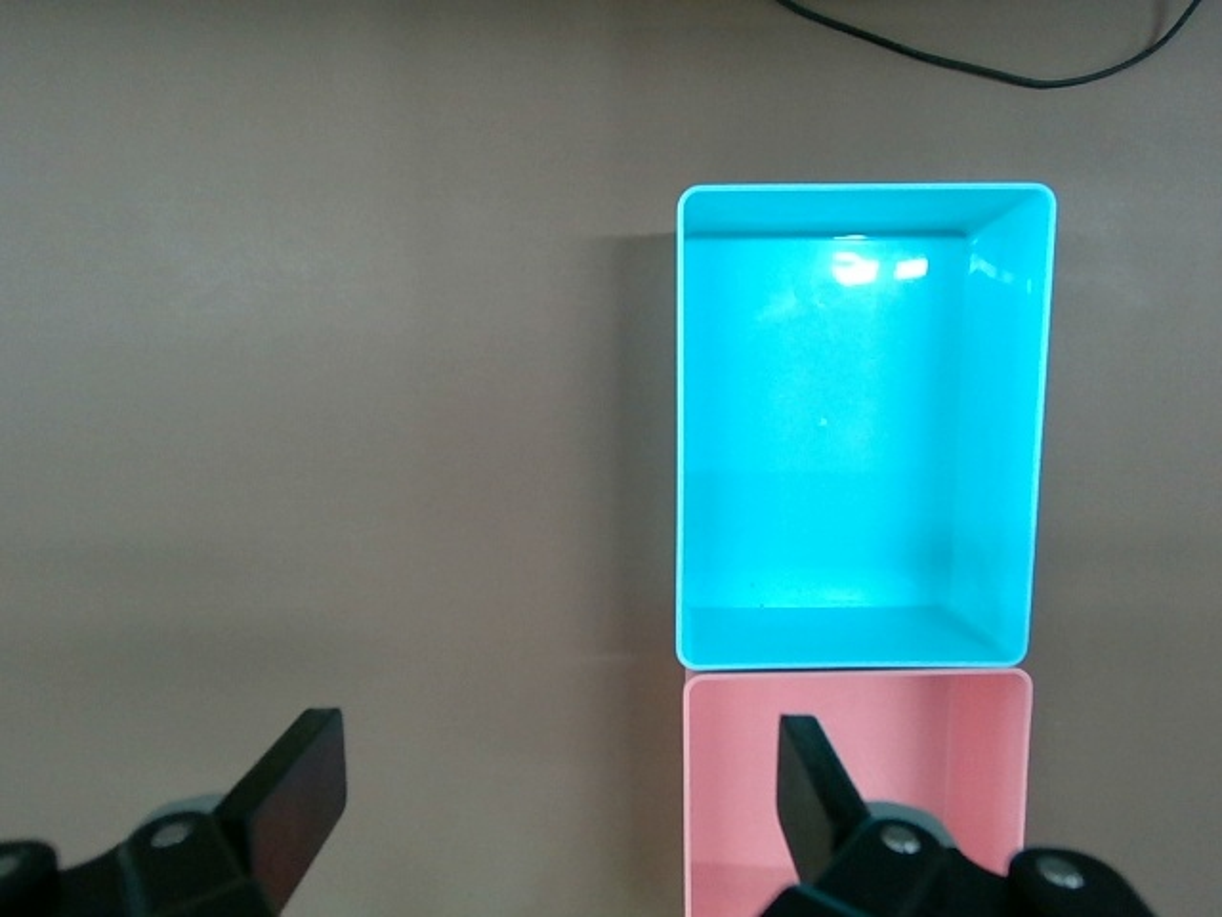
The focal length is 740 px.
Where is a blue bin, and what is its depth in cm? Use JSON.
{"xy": [863, 323], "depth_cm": 57.6}
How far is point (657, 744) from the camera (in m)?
0.619
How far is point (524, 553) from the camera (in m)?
0.602
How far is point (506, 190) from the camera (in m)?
0.569
